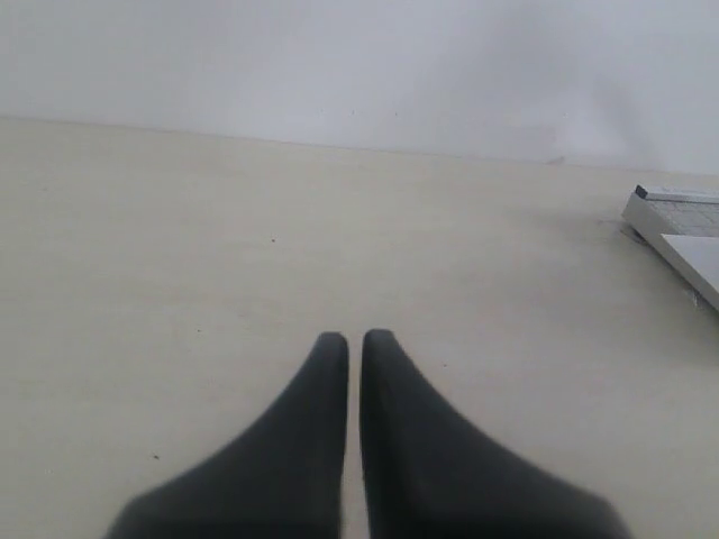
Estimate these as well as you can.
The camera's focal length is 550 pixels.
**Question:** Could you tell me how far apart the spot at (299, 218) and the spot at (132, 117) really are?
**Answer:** Close to 25.9 centimetres.

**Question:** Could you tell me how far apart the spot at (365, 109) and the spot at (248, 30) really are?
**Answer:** Best guess: 15.5 centimetres.

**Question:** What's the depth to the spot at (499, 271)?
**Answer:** That's 49.1 centimetres.

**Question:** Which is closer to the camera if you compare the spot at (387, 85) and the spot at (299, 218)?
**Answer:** It's the spot at (299, 218).

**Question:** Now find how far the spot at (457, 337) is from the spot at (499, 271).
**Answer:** I get 10.8 centimetres.

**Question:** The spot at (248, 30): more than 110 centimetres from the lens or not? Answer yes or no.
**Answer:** no

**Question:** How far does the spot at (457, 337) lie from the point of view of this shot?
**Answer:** I'd estimate 40.8 centimetres.

